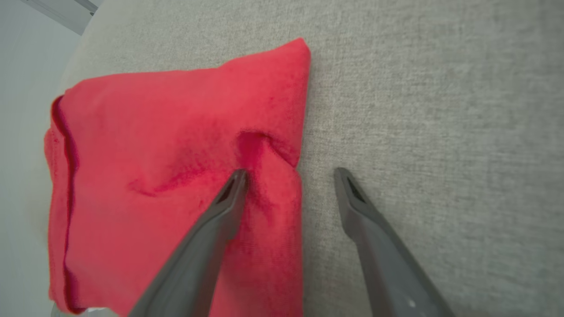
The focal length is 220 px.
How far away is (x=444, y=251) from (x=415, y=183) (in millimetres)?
25

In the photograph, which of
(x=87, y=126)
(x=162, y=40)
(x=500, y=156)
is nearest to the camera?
(x=500, y=156)

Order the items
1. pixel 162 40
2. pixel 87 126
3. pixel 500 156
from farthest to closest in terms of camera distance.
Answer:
pixel 162 40
pixel 87 126
pixel 500 156

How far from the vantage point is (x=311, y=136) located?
0.349 feet

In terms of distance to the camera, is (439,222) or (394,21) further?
(394,21)

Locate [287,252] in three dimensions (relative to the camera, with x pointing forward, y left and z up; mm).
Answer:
(94, -3, -42)

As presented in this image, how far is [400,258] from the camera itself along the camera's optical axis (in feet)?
0.202

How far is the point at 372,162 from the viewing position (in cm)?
9.1

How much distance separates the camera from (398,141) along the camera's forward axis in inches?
3.49

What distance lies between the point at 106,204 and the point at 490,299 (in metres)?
0.187

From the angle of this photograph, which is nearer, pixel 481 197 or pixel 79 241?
pixel 481 197

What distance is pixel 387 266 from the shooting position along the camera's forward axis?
0.200 feet

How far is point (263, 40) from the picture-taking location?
136mm

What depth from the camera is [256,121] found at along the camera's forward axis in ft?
0.312

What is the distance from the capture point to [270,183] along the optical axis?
0.332 feet

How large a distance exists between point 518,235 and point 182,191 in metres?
0.140

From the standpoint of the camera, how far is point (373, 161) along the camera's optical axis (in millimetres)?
91

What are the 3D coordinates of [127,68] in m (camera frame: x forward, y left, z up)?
(0.217, 0.157, 0.091)

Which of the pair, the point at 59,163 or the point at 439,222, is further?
the point at 59,163

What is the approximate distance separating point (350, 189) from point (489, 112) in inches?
2.27

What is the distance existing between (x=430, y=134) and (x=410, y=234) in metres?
0.039

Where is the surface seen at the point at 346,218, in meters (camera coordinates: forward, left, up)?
(0.083, -0.025, -0.023)
